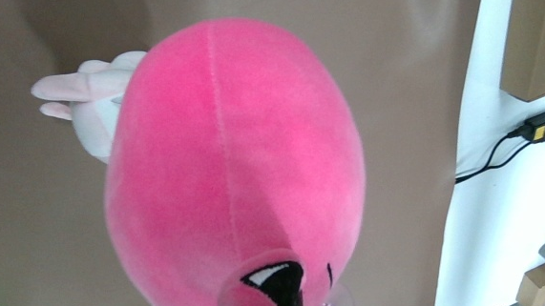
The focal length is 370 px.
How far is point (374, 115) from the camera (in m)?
0.607
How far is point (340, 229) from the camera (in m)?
0.169
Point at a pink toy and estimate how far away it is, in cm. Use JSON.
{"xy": [235, 188], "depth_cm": 14.7}
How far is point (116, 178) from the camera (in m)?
0.157
